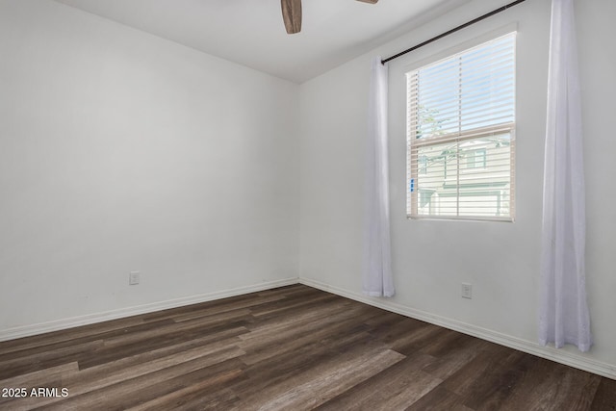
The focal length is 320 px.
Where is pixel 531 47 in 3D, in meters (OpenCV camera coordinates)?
(1.54, -1.09, 2.22)

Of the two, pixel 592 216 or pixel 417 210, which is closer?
pixel 592 216

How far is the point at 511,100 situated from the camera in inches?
92.5

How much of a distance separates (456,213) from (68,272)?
10.6 feet

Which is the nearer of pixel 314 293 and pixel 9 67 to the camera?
pixel 9 67

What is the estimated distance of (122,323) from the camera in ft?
9.03

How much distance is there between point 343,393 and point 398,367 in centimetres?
47

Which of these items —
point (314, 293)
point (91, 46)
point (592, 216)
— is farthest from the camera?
point (314, 293)

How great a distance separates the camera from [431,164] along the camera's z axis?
288cm

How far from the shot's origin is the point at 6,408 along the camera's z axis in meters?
1.57

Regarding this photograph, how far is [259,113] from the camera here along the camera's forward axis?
391cm

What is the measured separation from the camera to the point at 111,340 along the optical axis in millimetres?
2410

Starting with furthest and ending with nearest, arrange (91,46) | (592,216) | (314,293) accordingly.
(314,293) > (91,46) > (592,216)

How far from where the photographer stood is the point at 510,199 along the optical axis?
7.70 ft

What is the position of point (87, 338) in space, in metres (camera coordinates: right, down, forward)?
(-1.67, 1.00, 2.44)

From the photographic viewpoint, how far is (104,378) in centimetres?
186

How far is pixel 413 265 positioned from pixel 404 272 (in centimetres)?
12

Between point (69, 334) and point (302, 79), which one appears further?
point (302, 79)

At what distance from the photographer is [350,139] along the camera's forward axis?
11.8 ft

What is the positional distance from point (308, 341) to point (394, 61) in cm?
265

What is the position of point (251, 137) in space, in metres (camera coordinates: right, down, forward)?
(-0.67, -0.81, 3.85)

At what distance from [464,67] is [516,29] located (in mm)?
418

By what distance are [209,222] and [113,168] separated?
104cm
